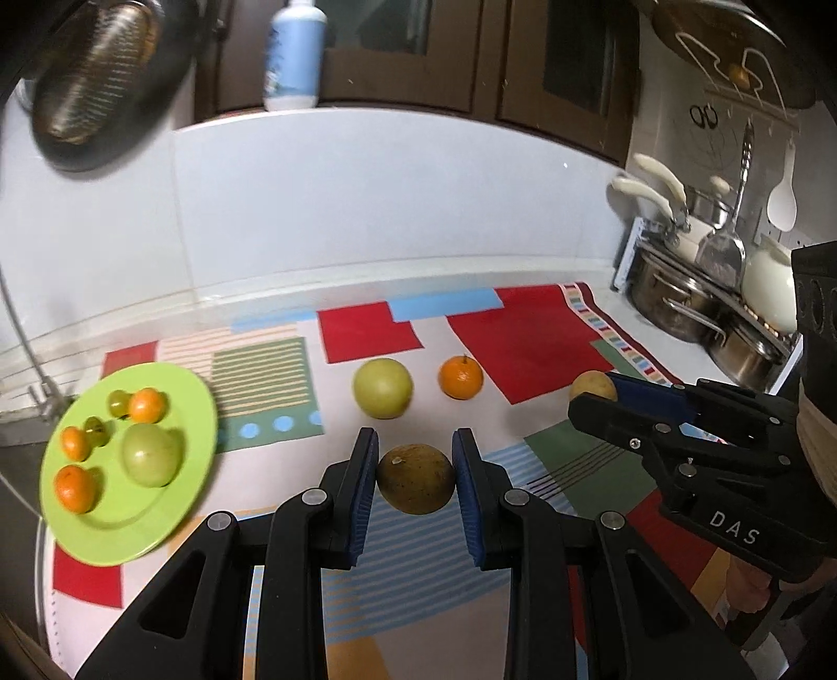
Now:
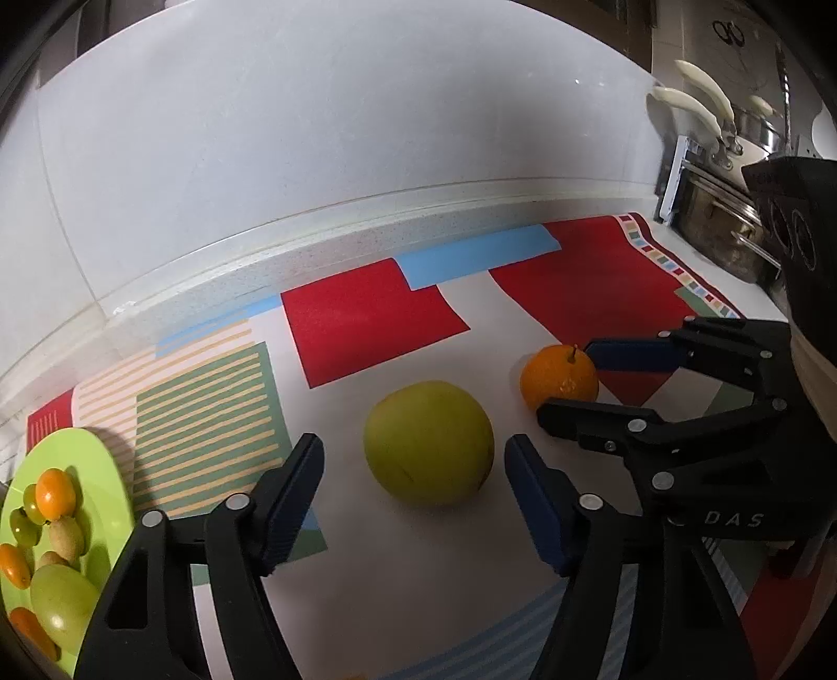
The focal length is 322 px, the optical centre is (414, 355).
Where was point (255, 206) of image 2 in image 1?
[309, 256]
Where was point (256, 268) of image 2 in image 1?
[304, 293]
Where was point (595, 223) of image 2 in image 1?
[539, 289]
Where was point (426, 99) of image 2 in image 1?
[420, 201]
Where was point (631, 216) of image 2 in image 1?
[576, 285]
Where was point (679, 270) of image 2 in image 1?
[606, 327]
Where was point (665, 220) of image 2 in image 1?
[619, 289]
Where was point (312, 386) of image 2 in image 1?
[329, 363]
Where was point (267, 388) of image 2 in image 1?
[303, 362]
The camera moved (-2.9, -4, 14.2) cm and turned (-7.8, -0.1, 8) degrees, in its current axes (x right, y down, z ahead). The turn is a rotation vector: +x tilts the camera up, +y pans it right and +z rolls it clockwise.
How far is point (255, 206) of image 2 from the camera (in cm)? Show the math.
In image 1: (309, 256)
Lens distortion: too large to triangulate
Depth by eye ≈ 18.4 cm
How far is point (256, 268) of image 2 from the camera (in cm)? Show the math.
In image 1: (304, 293)
Lens distortion: too large to triangulate
Depth by eye ≈ 19.8 cm
